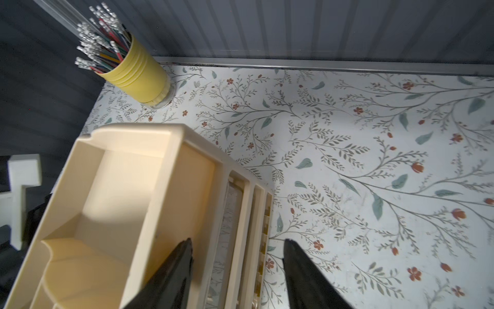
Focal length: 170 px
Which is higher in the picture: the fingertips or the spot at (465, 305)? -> The fingertips.
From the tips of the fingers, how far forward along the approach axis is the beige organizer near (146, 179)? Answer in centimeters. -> 7.3 centimeters.
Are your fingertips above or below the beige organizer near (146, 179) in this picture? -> Below.
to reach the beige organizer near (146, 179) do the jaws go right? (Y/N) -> N.
